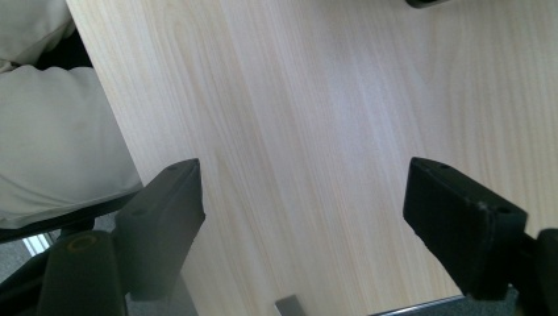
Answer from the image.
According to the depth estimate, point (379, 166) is 22.8 cm from the camera.
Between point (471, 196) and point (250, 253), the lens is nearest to point (471, 196).
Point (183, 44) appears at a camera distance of 21.2 cm.
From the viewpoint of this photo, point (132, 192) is 36.4 cm away.
